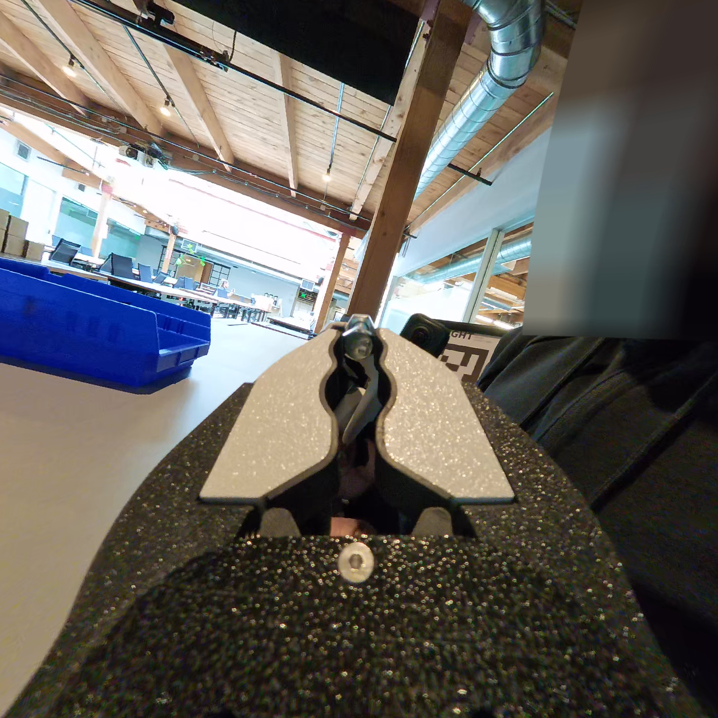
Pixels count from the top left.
> The bench at x=77, y=447 or the spot at pixel x=362, y=307, farther from camera?
the spot at pixel x=362, y=307
> The bolt at x=359, y=344 or the spot at pixel x=591, y=440, farther from camera?
the spot at pixel x=591, y=440
> The spot at pixel x=623, y=648 or the spot at pixel x=278, y=81, farther from camera?
the spot at pixel x=278, y=81
> The spot at pixel x=312, y=39 or the spot at pixel x=497, y=315, farther from camera?
the spot at pixel x=497, y=315
> From the camera, how far is the spot at pixel x=18, y=120 in metres?
4.93 meters
> Straight-line distance, the bench at x=77, y=447 to the bolt at x=359, y=344 in metres?
0.26 meters
> I'd like to know the distance between the spot at pixel x=278, y=81 and the spot at pixel x=18, y=120. Measure in metres.
5.18 meters
> Give the 3D distance separating the spot at pixel x=623, y=648 and the spot at pixel x=497, y=315. Measure in metres.
4.86 meters
